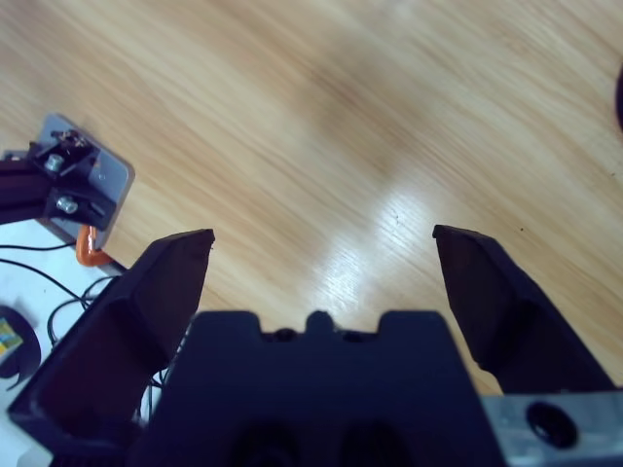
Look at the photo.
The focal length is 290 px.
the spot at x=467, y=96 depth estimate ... 23.8 cm
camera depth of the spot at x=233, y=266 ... 31.2 cm
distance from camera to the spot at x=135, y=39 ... 26.7 cm
